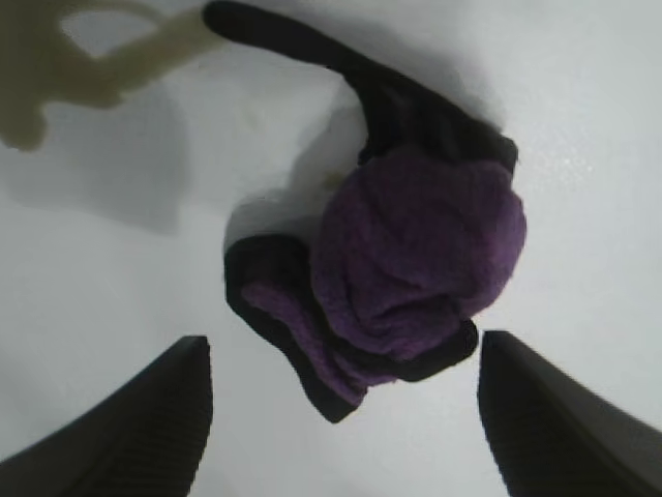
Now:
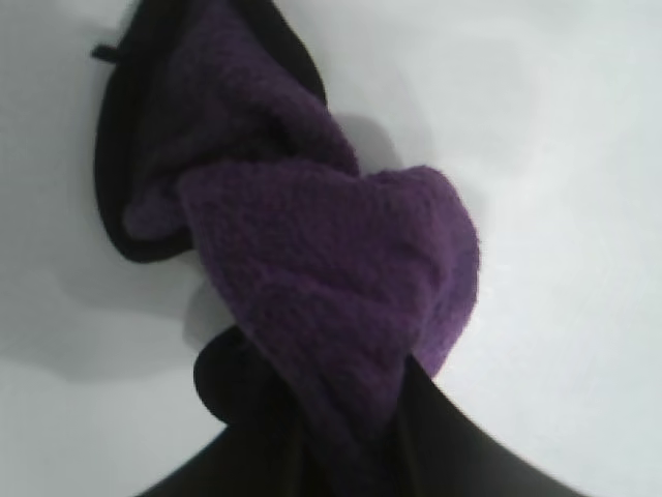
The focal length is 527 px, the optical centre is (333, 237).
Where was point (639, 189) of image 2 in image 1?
out of view
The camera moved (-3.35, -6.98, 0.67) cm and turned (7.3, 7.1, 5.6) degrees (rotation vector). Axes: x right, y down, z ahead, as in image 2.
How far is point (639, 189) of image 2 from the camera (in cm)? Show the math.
Match in image 1: out of view, so can't triangulate
Depth ≈ 16.8 cm
